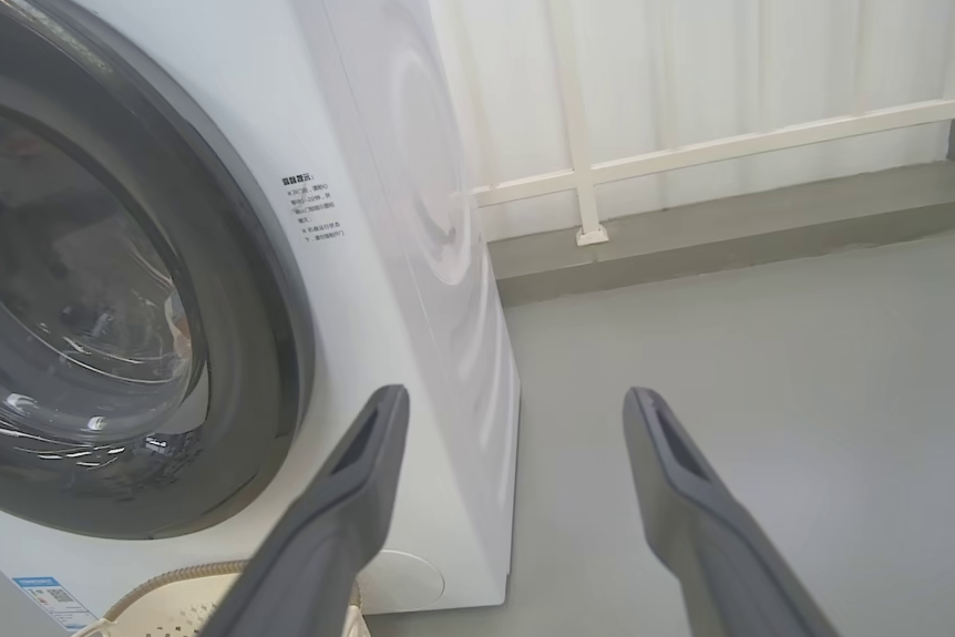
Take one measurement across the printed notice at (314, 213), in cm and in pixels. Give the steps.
Physical size ~ 4.5 cm
Opposite edges: (303, 174), (323, 241)
Size in pixels = sqrt((323 - 303)**2 + (241 - 174)**2) = 70 px
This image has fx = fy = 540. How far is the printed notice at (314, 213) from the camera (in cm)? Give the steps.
Distance from the camera = focal length * physical size / size in pixels = 540 * 4.5 / 70 = 34.7 cm
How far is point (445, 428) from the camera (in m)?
0.478
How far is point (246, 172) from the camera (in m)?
0.360
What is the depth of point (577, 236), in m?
1.347
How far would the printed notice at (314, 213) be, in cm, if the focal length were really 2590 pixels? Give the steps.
Distance from the camera = focal length * physical size / size in pixels = 2590 * 4.5 / 70 = 166.5 cm
